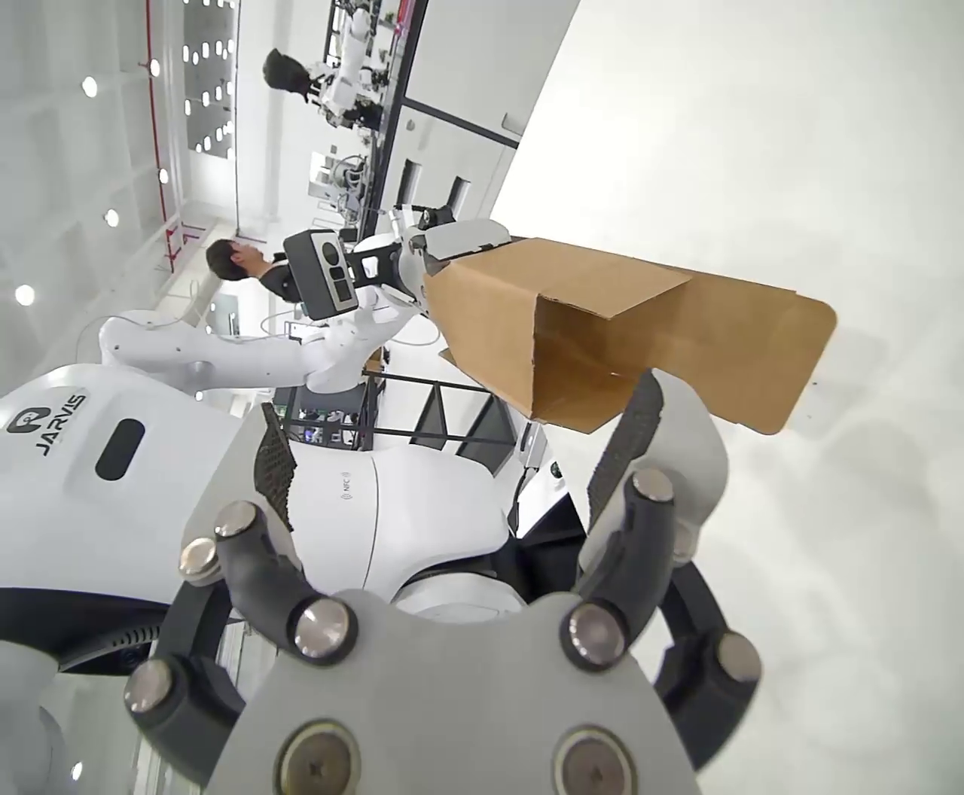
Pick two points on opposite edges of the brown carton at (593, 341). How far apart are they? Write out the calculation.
Actual size: about 23.4 cm
Opposite edges: (431, 308), (805, 385)
Size in the image = sqrt((805 - 431)^2 + (385 - 308)^2) = 382 px
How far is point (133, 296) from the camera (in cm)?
473.0
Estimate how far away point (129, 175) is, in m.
4.40
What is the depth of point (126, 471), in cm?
31.8
